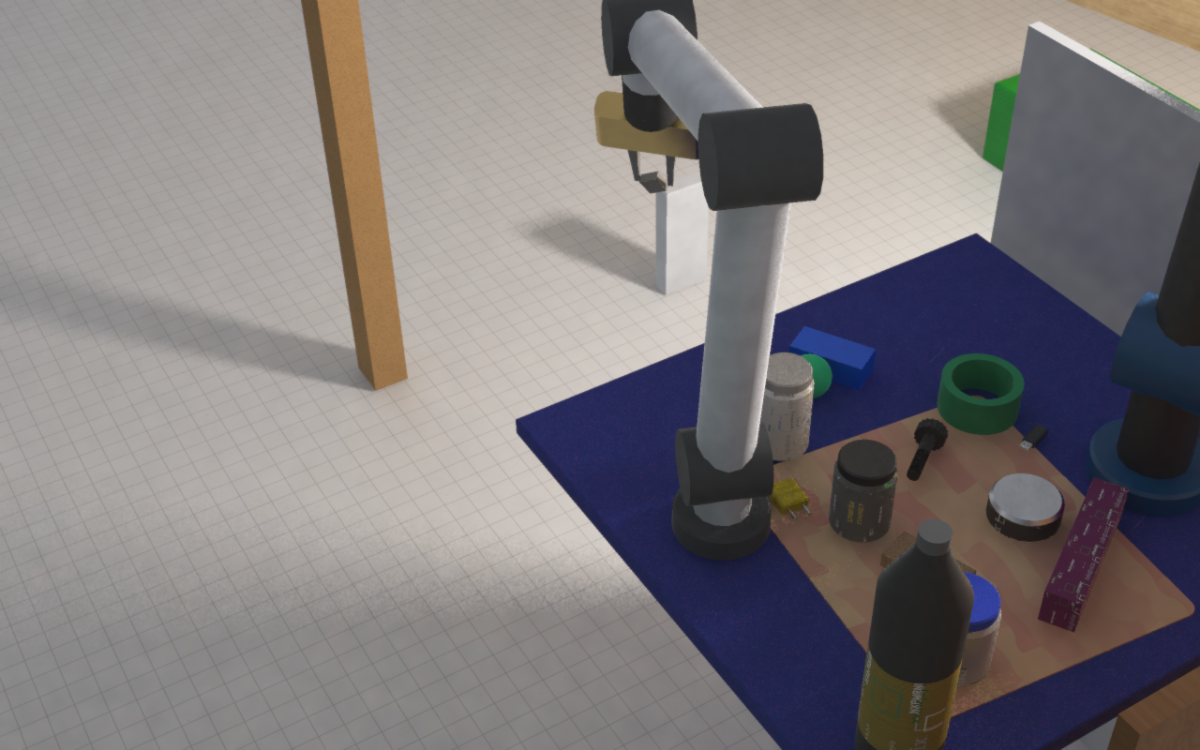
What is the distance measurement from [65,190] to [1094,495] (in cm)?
289.7

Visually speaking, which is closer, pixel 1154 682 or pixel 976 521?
pixel 1154 682

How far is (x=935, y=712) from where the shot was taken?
1459 millimetres

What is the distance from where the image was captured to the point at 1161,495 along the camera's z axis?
5.833ft

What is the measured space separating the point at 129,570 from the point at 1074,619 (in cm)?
184.7

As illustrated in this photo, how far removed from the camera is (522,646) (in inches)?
107.00

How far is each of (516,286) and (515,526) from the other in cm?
76.1

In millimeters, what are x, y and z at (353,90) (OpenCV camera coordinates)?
(-447, -517, 2811)

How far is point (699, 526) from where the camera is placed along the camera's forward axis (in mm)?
1751

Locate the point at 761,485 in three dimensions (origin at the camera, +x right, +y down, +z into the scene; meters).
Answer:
(0.178, 0.121, 1.703)

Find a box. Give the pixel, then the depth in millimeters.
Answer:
[1083,555], 1690 millimeters

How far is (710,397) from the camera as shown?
5.276ft

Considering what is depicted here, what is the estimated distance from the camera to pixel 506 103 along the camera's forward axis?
4.148 metres

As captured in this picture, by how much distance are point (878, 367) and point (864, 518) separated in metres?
0.330

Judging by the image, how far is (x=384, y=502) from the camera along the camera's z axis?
9.835ft

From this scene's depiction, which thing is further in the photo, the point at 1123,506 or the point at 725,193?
the point at 1123,506

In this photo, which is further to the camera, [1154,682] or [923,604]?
[1154,682]

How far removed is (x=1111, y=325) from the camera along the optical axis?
83.87 inches
